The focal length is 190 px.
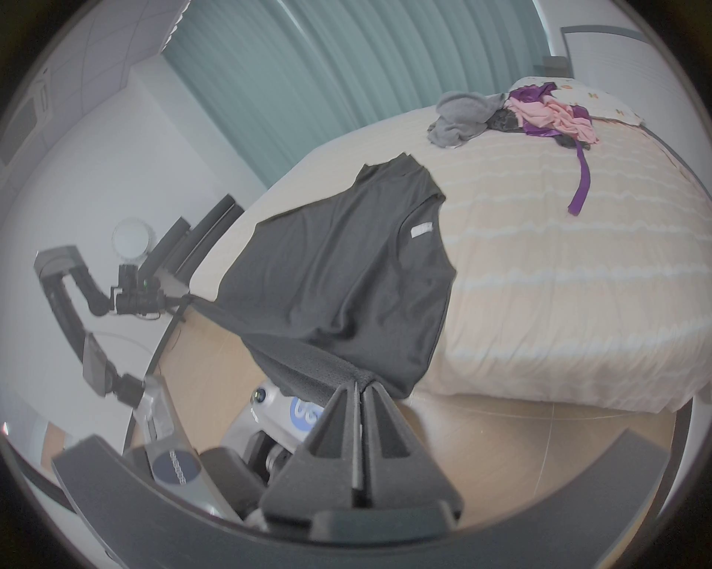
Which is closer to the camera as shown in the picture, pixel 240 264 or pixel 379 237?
pixel 379 237

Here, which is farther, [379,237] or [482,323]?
[379,237]

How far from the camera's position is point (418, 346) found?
6.84 inches

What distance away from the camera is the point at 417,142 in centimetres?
49.7

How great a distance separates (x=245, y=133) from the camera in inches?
67.55

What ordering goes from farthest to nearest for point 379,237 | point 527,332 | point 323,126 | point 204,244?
point 204,244 → point 323,126 → point 379,237 → point 527,332

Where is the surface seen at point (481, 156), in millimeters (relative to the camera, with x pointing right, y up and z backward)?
(269, 274, -316)

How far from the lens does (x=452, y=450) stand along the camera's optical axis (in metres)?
0.369

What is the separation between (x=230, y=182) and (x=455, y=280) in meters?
2.820

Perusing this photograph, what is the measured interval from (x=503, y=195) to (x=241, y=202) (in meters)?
2.786

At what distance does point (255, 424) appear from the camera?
0.384m

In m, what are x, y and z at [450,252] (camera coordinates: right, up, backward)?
(0.119, 0.040, -0.223)

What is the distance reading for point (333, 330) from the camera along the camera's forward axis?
0.715 ft

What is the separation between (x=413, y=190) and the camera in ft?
1.086

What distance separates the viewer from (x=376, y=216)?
1.100 ft

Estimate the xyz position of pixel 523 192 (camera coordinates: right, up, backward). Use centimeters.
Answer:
(25.7, 14.1, -21.8)

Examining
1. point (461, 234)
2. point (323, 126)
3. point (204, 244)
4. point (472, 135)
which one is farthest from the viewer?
point (204, 244)

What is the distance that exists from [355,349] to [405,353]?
5.4 centimetres

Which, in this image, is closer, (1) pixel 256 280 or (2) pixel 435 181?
(2) pixel 435 181

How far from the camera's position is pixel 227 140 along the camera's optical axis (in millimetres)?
1804

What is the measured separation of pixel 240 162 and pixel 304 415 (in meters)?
2.892

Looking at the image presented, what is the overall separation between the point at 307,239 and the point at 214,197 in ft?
8.084

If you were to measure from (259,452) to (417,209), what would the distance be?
656 mm
